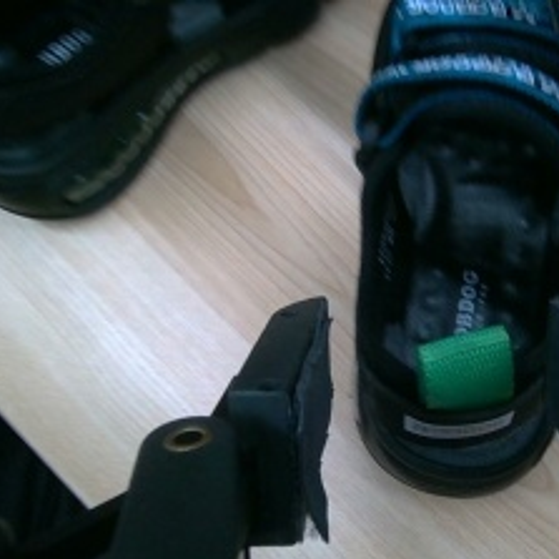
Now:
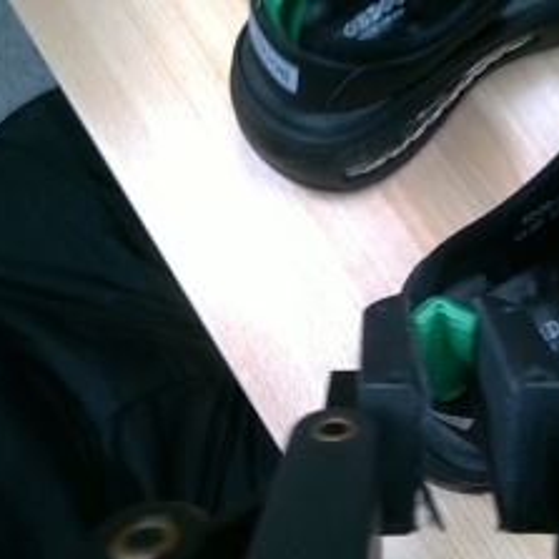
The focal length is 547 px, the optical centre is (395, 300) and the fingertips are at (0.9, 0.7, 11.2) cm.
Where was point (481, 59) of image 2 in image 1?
[176, 80]
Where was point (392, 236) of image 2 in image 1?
[131, 250]
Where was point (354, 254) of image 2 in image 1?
[100, 273]
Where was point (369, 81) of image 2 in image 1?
[33, 107]
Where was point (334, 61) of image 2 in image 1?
out of view
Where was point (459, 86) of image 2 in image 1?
[163, 106]
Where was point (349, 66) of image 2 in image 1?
out of view
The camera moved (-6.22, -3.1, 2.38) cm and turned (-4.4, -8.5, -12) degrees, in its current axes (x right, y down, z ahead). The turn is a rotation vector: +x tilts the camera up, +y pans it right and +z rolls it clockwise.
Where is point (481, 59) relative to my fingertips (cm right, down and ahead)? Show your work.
Match in image 1: (176, 80)
Lens distortion: small
Without the rotation = (176, 80) rotated by (4.4, 8.5, 12) degrees = (312, 7)
Parallax in x = 312 - 481 = -169 px
Pixels from centre = 312 - 395 = -83 px
Depth = (focal length × move right - pixels from centre × move ahead) / parallax = (547 × (-6.22) - (-83) × 2.38) / (-169) = (-3402.34 - (-197.54)) / (-169) = -3204.8 / (-169) = 19.0 cm
Right of the camera = (x - centre x) × depth / focal length = (481 - 395) × 19.0 / 547 = 3.0 cm
Down from the camera = (y - centre y) × depth / focal length = (59 - 300) × 19.0 / 547 = -8.4 cm
From the fingertips = (right, down, depth) - fingertips = (3.0, -8.4, 19.0) - (0.9, 0.7, 11.2) = (2.1, -9.1, 7.8) cm
Between the fingers? no
